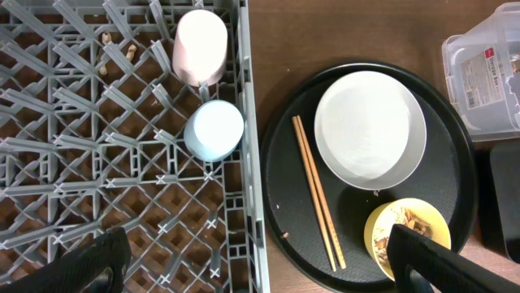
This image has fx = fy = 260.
Tearing strips off a print of this image starting at its bottom, which of the pink cup seen at (200,46) or the blue cup seen at (213,129) is torn away first?
[A] the blue cup
[B] the pink cup
A
If paint floods the photo upward from the bottom, does the blue cup seen at (213,129) stay clear of it longer than the pink cup seen at (200,46)?
[A] no
[B] yes
A
When listing objects in order starting from the image's right edge, does the pink cup seen at (200,46) come after or before the gripper?
[A] before
[B] after
B
